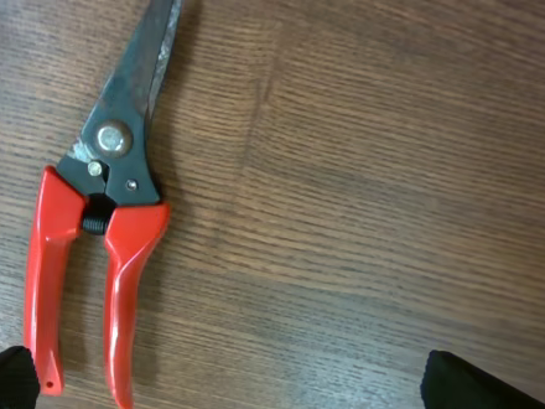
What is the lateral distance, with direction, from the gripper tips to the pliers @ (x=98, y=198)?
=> Around 5.2 cm left.
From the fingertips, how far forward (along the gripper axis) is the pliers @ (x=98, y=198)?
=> It's 7.5 cm.
